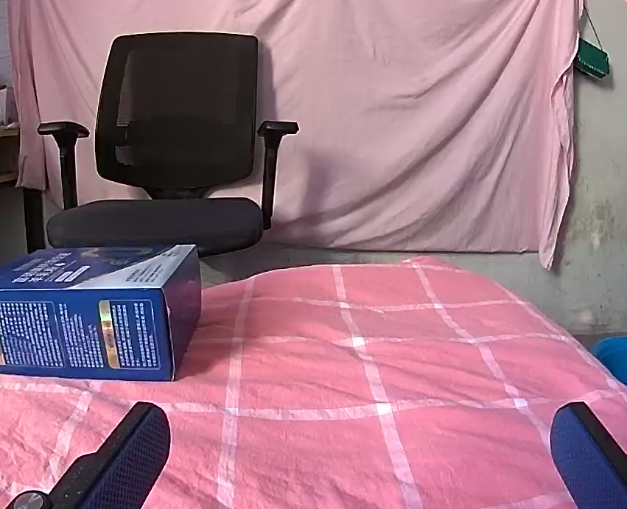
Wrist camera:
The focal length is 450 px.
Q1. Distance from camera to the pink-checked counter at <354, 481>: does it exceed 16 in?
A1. No

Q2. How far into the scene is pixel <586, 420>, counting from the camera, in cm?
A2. 8.5 cm

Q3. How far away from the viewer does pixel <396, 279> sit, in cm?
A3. 54.0 cm

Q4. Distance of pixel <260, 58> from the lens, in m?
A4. 1.267 m

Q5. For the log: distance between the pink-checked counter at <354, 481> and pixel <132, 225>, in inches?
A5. 30.9 in

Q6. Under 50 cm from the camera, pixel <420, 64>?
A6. No

